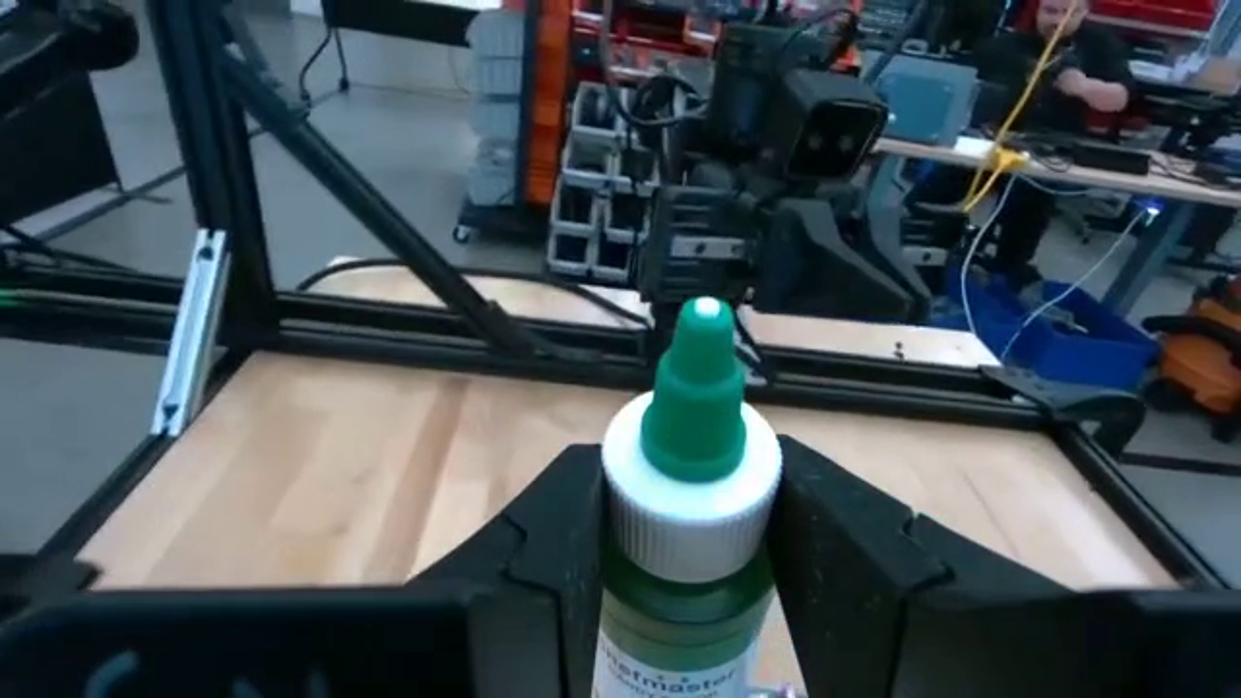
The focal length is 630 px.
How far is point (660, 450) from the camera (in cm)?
8.9
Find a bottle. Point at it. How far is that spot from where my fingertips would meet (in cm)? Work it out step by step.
Where the fingertips would meet: pixel (683, 459), depth ≈ 10.9 cm
Bottle: pixel (691, 446), depth ≈ 8.7 cm
Ahead = object depth - fingertip depth = 8.7 - 10.9 = -2.2 cm
Right of the fingertips ≈ -0.1 cm
Down from the fingertips ≈ -0.5 cm
Total distance = √(ahead² + right² + down²) = √((-2.2)² + (-0.1)² + (-0.5)²) = 2.3 cm
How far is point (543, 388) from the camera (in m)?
0.54
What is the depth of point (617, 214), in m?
2.08
